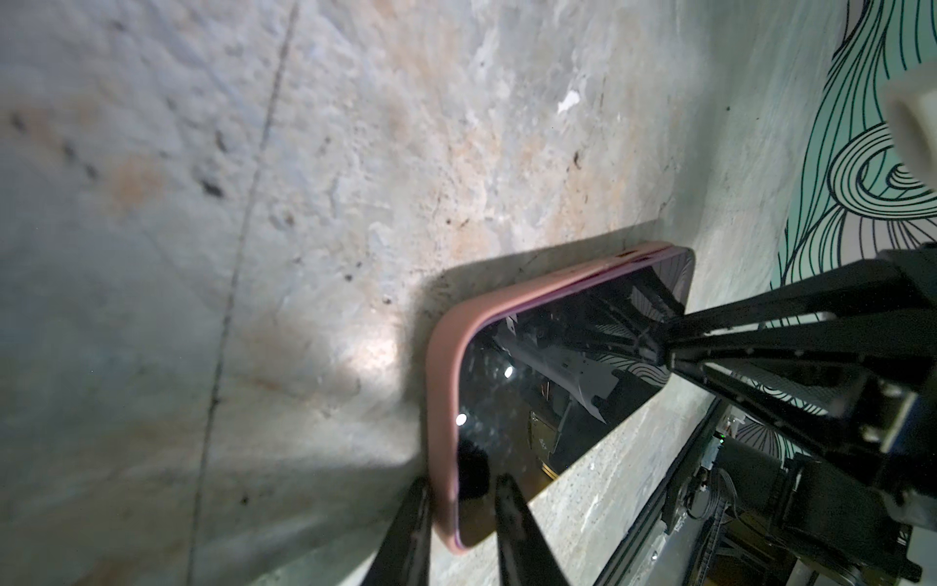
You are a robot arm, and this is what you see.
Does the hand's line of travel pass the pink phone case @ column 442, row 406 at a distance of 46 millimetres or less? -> yep
